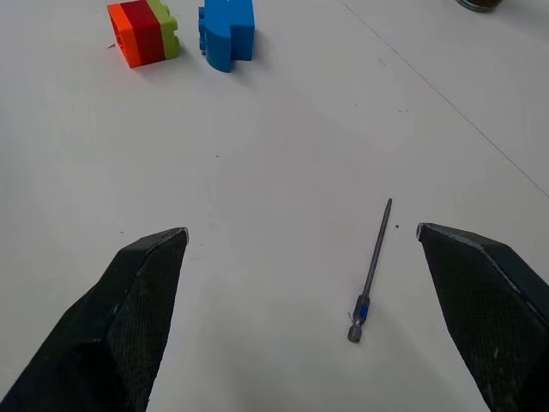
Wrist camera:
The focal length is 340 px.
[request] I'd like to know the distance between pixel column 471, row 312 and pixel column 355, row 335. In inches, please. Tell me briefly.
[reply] A straight line from pixel column 471, row 312 to pixel column 355, row 335 would be 4.3in long.
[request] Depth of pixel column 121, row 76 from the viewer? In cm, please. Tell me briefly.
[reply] In this image, the depth of pixel column 121, row 76 is roughly 25.4cm.
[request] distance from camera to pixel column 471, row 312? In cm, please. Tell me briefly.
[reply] Pixel column 471, row 312 appears at a camera distance of 7.6cm.
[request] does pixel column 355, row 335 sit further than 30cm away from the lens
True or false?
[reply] false
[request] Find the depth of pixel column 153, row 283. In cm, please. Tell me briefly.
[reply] Pixel column 153, row 283 has a depth from the camera of 7.5cm.
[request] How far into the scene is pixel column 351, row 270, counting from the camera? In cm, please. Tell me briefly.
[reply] Looking through the camera, pixel column 351, row 270 is about 20.1cm away.
